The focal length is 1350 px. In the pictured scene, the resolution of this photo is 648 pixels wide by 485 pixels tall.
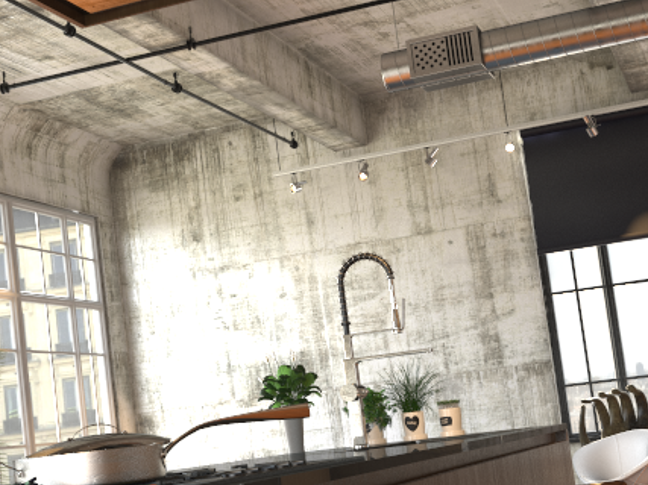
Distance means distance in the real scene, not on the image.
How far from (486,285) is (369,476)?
1263 centimetres

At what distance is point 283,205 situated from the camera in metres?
16.4

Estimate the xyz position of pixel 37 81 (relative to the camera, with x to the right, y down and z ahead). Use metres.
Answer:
(-2.47, -1.40, 11.48)

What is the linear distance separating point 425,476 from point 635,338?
39.4 ft

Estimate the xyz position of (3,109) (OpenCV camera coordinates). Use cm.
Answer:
(-347, -145, 1441)

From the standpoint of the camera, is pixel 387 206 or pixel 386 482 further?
pixel 387 206

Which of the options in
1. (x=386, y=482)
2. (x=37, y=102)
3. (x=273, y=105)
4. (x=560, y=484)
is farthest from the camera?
(x=37, y=102)

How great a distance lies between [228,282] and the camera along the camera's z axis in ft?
54.1

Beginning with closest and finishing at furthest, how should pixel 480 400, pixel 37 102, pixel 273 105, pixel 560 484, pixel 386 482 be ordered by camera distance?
pixel 386 482
pixel 560 484
pixel 273 105
pixel 37 102
pixel 480 400

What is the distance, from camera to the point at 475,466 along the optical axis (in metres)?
3.92

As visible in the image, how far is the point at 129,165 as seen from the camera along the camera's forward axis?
17059 millimetres

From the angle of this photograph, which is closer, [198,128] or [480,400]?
[480,400]

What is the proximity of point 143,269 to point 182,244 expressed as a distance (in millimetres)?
612

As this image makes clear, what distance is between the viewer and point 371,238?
1601 centimetres

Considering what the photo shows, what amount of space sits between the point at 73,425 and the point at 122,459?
13.5m

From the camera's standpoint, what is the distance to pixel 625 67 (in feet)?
46.1

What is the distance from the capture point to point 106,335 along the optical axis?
1649 cm

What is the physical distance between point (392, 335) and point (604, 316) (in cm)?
238

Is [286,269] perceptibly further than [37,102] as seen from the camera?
Yes

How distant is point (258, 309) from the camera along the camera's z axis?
16.4m

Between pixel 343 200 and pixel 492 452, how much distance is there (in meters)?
11.8

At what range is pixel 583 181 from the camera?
1533 cm

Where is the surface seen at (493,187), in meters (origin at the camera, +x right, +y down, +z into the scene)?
(1.92, -0.62, 15.64)
